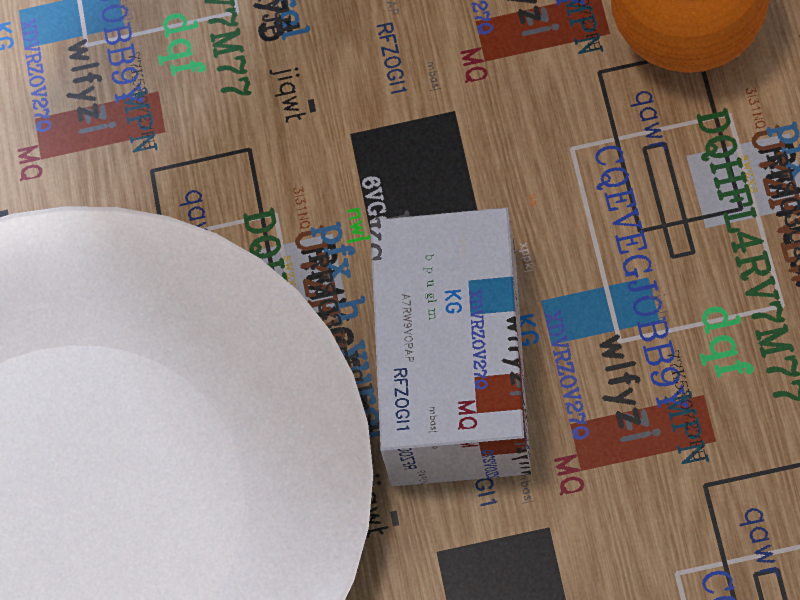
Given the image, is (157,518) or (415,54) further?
(415,54)

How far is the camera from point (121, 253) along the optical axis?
47.55 inches

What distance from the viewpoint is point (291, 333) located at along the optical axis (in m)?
1.180

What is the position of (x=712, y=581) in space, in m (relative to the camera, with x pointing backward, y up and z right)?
(-1.134, -0.110, 0.122)

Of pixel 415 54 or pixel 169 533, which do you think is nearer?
pixel 169 533

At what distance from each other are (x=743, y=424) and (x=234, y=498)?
8.11 inches

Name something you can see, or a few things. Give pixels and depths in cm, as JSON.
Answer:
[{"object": "box", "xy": [449, 348], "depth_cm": 114.9}]

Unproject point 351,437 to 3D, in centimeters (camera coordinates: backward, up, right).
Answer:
(-115.4, -5.5, -1.9)

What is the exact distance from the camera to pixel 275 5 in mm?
1275

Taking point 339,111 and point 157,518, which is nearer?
point 157,518

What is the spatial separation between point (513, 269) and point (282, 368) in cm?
10.2

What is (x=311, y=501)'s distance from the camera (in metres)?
1.153

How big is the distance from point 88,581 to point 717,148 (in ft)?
1.040

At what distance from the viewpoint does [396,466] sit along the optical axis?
1.149 meters

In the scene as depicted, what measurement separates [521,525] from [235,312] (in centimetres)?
14.8

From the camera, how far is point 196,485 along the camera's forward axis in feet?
3.848

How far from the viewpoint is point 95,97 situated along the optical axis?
1.264 metres

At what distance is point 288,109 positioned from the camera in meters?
1.251
